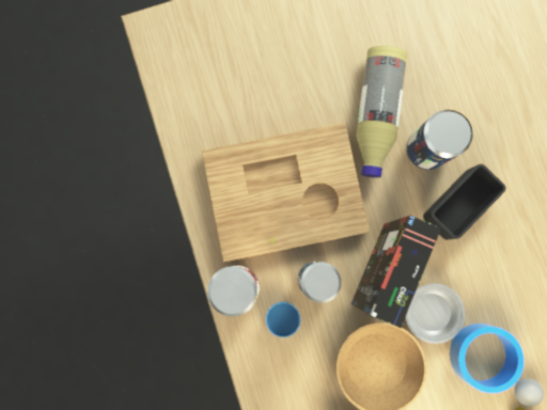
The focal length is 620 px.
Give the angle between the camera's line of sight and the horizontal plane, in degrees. 85 degrees
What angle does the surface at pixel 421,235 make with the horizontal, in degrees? 0 degrees
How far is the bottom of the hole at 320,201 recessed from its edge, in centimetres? 1.8 centimeters
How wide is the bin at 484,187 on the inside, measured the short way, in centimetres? 4.8 centimeters
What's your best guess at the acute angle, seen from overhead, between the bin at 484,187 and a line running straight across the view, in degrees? 45 degrees
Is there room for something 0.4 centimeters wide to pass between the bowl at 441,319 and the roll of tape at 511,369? Yes
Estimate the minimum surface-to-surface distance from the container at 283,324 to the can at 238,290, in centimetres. 2.4 centimeters
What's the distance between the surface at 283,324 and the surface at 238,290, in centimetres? 14.5 centimeters
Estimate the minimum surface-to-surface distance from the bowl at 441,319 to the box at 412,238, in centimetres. 3.2 centimeters
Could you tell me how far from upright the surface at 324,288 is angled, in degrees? 90 degrees
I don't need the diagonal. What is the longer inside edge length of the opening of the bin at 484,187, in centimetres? 10.1 centimeters
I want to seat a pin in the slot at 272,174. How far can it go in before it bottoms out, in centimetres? 1.3 centimeters
